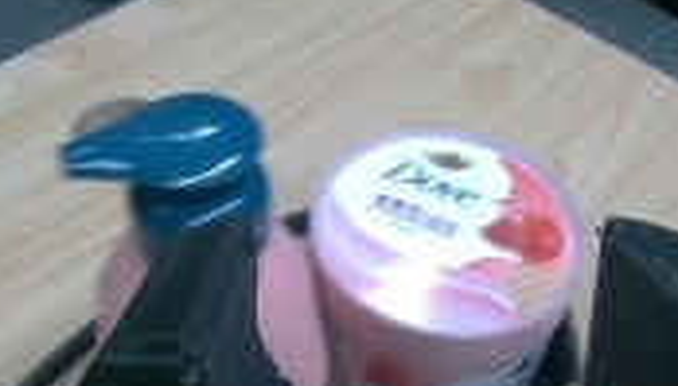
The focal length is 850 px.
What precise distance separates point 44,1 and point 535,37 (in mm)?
1278

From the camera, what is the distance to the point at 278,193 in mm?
401

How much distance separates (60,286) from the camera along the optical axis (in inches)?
14.04

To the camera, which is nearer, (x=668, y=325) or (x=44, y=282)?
(x=668, y=325)

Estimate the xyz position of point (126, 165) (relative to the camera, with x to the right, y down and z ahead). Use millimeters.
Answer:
(-49, -6, 199)

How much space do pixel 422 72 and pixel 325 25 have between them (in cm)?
6.7

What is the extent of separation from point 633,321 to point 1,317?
304mm

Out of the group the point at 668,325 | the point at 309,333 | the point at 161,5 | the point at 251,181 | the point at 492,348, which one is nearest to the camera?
the point at 668,325

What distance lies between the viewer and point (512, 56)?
488 mm

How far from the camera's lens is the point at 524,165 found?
0.32 meters

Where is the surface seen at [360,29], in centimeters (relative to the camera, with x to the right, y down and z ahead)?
(1.2, -9.3, 49.7)

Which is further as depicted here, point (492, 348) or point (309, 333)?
point (492, 348)

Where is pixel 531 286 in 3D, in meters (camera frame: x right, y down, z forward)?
(0.064, 0.031, 0.279)

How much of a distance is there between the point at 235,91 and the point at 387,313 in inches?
8.56

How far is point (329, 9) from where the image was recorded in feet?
1.67

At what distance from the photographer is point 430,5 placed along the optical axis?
1.700 ft

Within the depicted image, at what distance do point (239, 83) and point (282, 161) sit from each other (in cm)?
6.3

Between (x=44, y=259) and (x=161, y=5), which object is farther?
(x=161, y=5)

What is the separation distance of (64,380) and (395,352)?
4.71 inches

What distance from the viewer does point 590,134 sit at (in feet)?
1.46

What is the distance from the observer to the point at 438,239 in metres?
0.29

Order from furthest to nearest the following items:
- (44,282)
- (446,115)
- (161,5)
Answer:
(161,5) > (446,115) > (44,282)

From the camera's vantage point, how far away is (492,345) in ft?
0.88
